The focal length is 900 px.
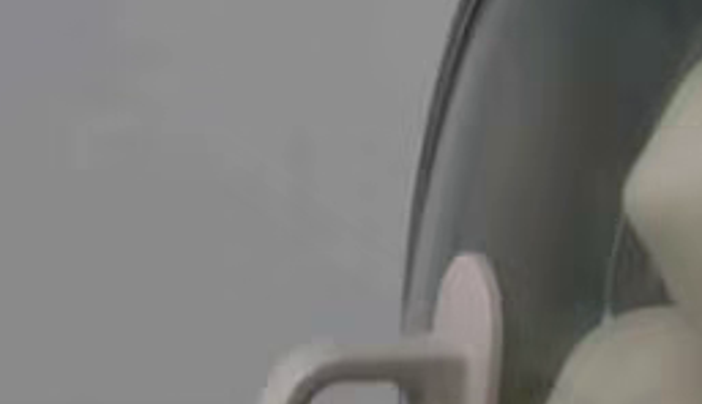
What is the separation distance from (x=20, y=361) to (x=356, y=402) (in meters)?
0.186

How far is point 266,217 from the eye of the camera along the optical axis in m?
0.488

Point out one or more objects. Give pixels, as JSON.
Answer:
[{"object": "glass lid", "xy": [580, 105]}]

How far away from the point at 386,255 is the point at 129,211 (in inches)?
5.61

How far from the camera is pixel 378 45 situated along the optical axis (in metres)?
0.492

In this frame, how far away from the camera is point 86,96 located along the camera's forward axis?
466mm

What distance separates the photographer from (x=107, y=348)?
47.1cm

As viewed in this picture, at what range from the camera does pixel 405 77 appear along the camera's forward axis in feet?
1.627

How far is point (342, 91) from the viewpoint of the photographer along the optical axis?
1.615ft

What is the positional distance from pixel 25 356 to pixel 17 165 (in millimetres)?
103

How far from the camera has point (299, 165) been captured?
49.1cm

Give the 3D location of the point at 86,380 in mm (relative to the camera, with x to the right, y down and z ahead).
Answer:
(-144, 97, 468)

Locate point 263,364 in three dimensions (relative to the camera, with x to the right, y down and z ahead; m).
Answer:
(-0.049, 0.089, 0.487)

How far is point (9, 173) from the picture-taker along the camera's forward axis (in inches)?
18.14

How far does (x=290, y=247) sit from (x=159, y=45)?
0.419ft
